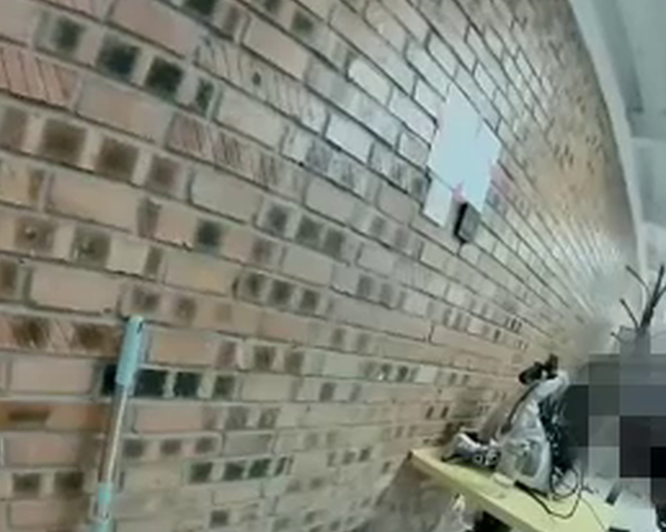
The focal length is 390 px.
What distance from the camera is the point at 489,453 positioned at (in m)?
1.110

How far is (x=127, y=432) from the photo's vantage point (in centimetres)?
51.9

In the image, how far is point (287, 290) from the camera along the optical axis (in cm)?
69.3

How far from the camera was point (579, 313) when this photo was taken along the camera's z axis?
7.162 ft

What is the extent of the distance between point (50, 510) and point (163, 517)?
0.216 m

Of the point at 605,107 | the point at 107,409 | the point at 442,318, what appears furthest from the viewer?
the point at 605,107

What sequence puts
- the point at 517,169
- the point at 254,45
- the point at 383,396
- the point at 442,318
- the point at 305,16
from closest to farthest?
the point at 254,45 → the point at 305,16 → the point at 383,396 → the point at 442,318 → the point at 517,169

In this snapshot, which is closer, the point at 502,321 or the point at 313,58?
the point at 313,58

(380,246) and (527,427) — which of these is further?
(527,427)

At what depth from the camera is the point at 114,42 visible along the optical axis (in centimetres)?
44.0

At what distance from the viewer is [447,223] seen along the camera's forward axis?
993 millimetres

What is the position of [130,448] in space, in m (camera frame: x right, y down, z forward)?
(-0.325, 0.281, 0.523)

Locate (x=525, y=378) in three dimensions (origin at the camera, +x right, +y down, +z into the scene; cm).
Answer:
(66.1, 35.6, 122.8)

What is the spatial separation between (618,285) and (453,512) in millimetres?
2530

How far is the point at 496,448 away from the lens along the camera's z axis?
111.3cm

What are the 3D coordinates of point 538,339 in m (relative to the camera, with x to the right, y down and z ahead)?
(0.978, 0.314, 1.737)

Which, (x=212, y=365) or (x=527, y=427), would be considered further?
(x=527, y=427)

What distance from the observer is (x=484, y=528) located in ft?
5.982

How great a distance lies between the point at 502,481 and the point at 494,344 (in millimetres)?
515

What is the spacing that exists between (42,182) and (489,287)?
47.10 inches

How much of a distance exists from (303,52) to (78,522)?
863 millimetres

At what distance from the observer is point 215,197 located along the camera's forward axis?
57.2 centimetres

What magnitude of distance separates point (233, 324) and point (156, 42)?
0.432 meters
